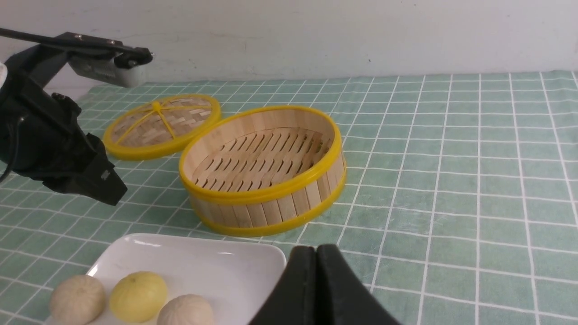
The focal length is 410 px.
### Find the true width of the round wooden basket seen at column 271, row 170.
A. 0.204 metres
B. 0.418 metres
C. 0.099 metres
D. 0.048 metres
A. 0.204 metres

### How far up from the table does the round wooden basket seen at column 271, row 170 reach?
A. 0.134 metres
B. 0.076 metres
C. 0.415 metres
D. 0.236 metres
B. 0.076 metres

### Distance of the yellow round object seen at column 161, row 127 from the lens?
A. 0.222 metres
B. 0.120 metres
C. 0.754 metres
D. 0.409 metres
C. 0.754 metres

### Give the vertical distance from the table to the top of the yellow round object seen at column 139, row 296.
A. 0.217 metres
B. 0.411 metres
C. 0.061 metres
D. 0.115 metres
C. 0.061 metres

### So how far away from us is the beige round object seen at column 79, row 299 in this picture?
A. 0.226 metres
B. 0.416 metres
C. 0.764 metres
B. 0.416 metres

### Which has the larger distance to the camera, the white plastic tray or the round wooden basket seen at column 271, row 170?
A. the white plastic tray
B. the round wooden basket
B. the round wooden basket

